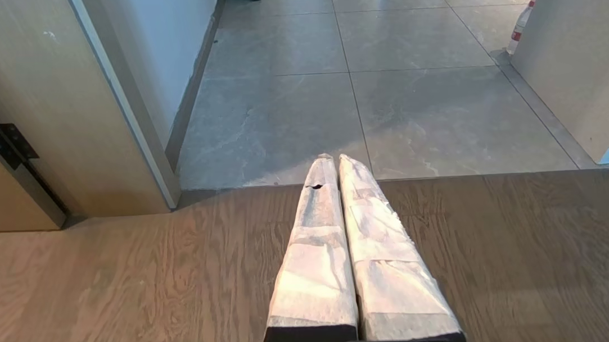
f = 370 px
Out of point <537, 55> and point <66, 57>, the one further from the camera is point <537, 55>.
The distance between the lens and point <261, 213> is 0.970m.
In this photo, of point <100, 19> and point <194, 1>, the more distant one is point <194, 1>.
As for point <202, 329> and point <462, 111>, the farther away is point <462, 111>.
